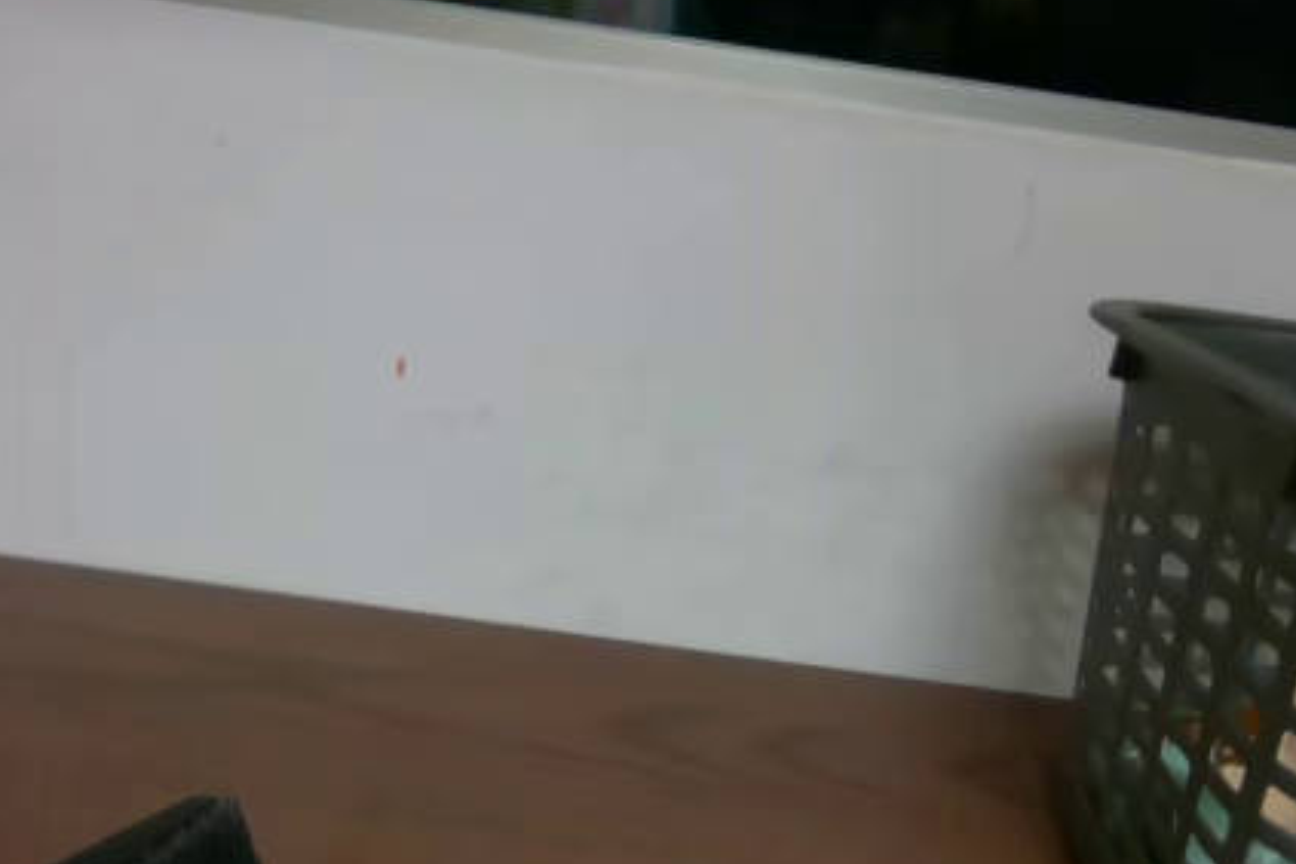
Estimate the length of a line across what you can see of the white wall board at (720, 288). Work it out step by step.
Physical size: about 35.1 cm
Endpoints: (672, 641), (747, 92)
Size in the image = sqrt((747 - 672)^2 + (641 - 92)^2) = 554 px
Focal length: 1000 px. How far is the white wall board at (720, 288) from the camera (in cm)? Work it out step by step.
Depth = focal length * physical size / size in the image = 1000 * 35.1 / 554 = 63.4 cm
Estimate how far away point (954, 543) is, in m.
0.65
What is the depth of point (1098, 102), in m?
0.59
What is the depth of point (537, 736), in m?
0.56
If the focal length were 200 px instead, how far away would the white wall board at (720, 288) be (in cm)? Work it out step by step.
Depth = focal length * physical size / size in the image = 200 * 35.1 / 554 = 12.7 cm
